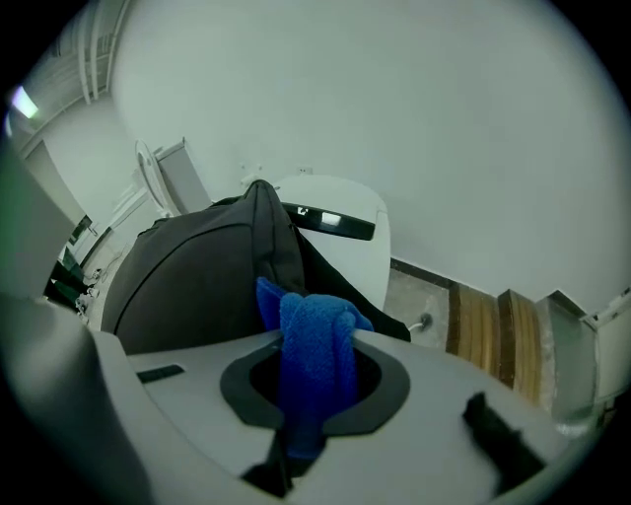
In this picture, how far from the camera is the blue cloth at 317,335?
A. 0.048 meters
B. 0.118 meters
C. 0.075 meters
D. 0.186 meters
C.
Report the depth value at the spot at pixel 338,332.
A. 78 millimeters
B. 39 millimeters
A.
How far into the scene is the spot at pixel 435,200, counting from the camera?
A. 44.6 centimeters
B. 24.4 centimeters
A.
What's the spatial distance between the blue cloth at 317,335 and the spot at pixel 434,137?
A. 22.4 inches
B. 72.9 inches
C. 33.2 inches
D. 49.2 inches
A.
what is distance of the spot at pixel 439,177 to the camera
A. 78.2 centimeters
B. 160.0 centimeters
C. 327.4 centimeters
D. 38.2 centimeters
D.
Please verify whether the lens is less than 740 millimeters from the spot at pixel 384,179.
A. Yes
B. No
A.
